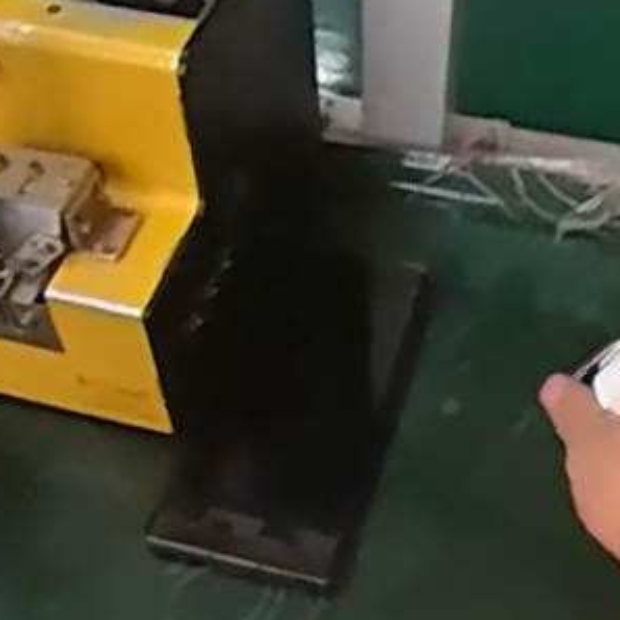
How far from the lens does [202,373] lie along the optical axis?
0.474 m

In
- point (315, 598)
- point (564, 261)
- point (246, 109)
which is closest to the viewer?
point (315, 598)

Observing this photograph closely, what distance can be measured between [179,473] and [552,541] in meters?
0.152

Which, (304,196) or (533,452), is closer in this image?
(533,452)

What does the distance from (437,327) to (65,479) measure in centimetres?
16.9

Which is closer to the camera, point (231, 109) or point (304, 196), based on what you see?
point (231, 109)

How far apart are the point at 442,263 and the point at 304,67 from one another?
107 millimetres

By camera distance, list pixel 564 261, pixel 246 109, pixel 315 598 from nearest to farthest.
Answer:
pixel 315 598 → pixel 246 109 → pixel 564 261

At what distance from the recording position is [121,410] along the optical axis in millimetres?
464

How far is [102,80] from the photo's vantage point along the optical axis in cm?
46.0

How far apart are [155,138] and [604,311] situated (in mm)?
209

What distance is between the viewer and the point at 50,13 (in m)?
0.417

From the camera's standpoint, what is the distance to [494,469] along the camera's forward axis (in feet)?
1.507

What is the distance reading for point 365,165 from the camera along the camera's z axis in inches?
22.33

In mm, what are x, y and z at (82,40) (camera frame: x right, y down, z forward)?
(-77, -91, 401)

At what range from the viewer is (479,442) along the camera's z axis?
1.529 ft

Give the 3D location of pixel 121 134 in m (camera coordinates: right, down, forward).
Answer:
(-0.079, -0.073, 0.494)

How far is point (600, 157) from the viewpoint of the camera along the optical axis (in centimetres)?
55.1

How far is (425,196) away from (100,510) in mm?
215

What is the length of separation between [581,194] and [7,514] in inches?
11.44

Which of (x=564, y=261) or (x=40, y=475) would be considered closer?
(x=40, y=475)

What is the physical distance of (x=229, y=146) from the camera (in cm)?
45.3

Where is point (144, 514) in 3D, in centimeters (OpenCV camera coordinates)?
(-6.3, 7.9, 44.4)
